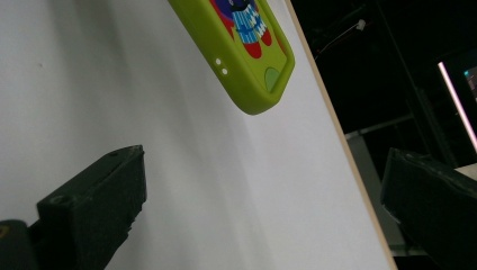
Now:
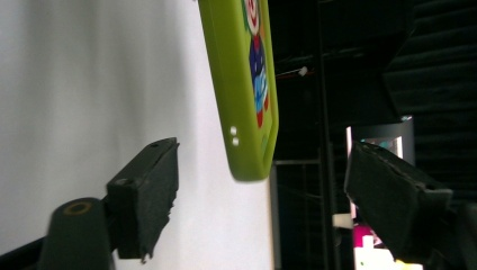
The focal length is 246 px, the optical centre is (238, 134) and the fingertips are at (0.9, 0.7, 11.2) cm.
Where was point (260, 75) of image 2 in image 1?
[245, 11]
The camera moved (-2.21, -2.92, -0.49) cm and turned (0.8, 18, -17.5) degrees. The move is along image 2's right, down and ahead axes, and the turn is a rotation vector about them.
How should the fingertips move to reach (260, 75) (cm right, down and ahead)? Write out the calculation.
Same point in image 1: (245, 11)
Lens distortion: small
Without the rotation = (245, 11) rotated by (-0.8, -18, 17.5) degrees = (205, 9)
Parallax in y = 9 - 75 = -66 px
Pixels from centre = 9 - 134 = -125 px
Depth = (focal length * move down - pixels from centre * move ahead) / parallax = (246 * (-2.92) - (-125) * (-0.49)) / (-66) = (-718.32 - 61.25) / (-66) = -779.57 / (-66) = 11.8 cm
Right of the camera = (x - centre x) * depth / focal length = (260 - 238) * 11.8 / 246 = 1.1 cm
Down from the camera = (y - centre y) * depth / focal length = (75 - 134) * 11.8 / 246 = -2.8 cm
Offset = (right, down, depth) - fingertips = (1.1, -2.8, 11.8) - (0.9, 0.7, 11.2) = (0.2, -3.5, 0.6) cm
Between the fingers? no
